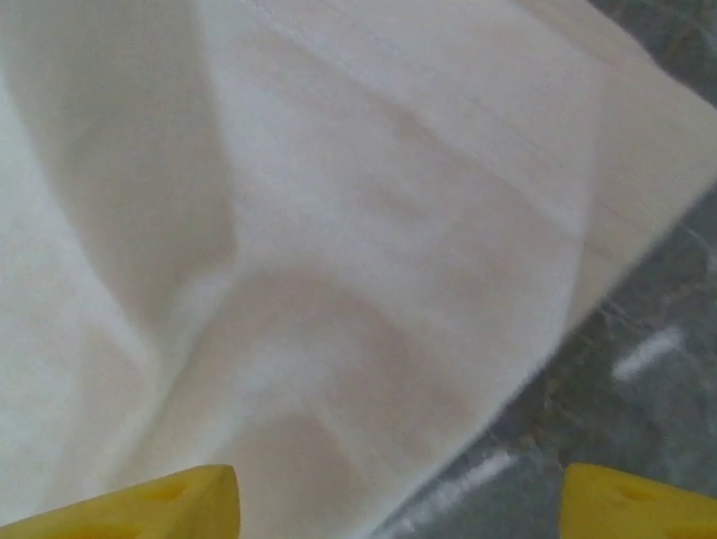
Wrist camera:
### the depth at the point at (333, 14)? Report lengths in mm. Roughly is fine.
~95 millimetres

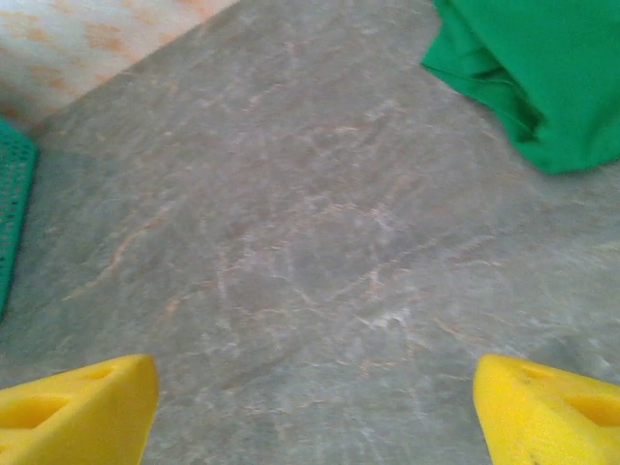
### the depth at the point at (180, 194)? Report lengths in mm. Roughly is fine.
~383 millimetres

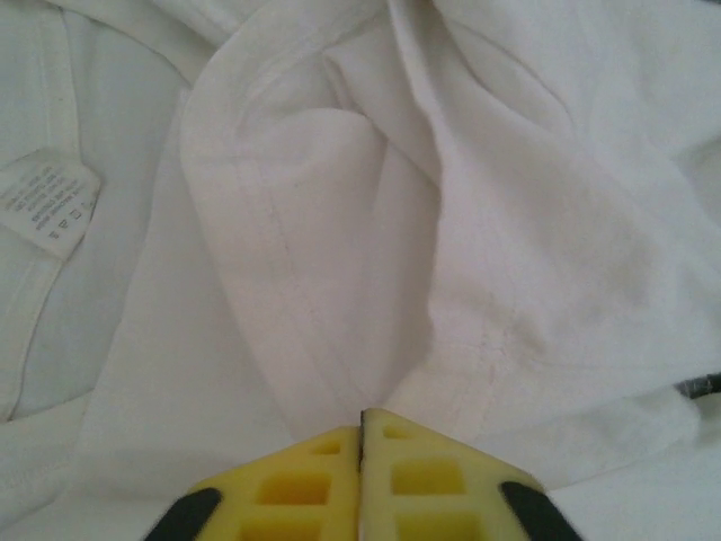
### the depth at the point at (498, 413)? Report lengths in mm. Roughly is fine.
~143 millimetres

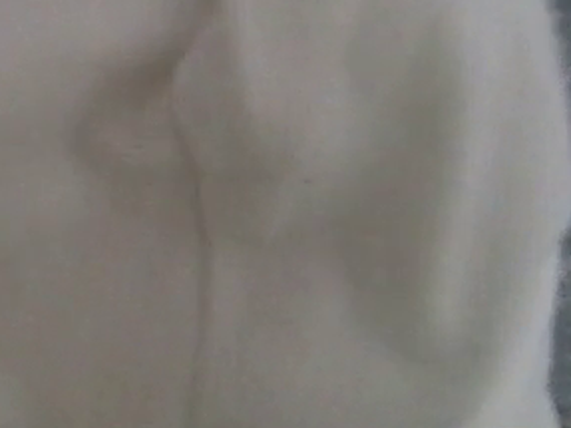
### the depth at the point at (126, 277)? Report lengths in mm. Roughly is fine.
~116 millimetres

